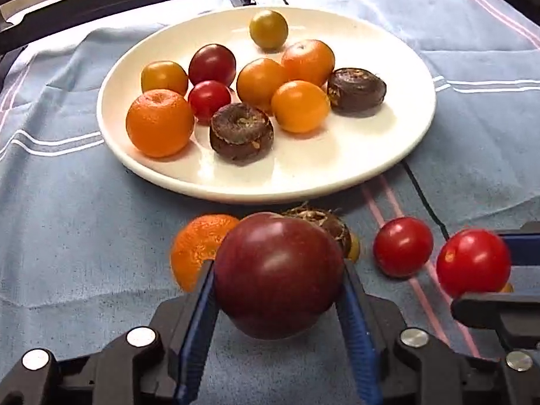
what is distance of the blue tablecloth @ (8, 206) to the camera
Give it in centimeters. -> 20.0 cm or so.
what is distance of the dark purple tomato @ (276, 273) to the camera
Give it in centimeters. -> 9.4 cm or so.
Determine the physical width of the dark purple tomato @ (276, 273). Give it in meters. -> I'd put it at 0.038 m.
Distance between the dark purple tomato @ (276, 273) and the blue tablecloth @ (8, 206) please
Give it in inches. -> Roughly 8.5 in in a straight line.
